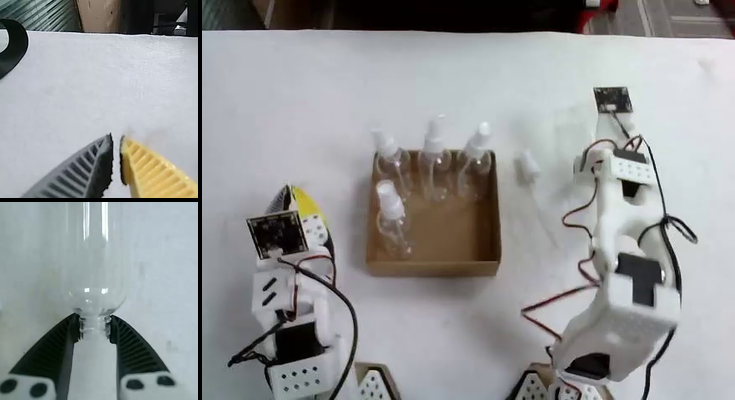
Could you tell me how far apart the point at (80, 44) and the point at (158, 51) really are? In millimeters, please. A rough figure will do. Digits only.
=> 94
Answer this for the image: the point at (18, 33) closer to the camera than the point at (72, 98)? Reply YES or NO.
=> NO
How far does the point at (13, 77) lie from the point of view of this shot? In millimeters, please. A rough figure will do. Digits only.
=> 329
How do the point at (80, 44) and the point at (191, 80) compare, which is closer to the camera?
=> point at (191, 80)
How far is the point at (158, 51) beyond the point at (51, 146) as seen from the camera? In millimeters, please. A rough figure will do. Digits only.
=> 79
Not the pixel distance, the real one: how far is the point at (13, 77) from the point at (191, 80)? In millimeters, please. A rough figure will do. Digits only.
=> 188
How far off is the point at (18, 33) from the point at (72, 98)? In millimeters, please. A rough figure will do. Digits only.
=> 127
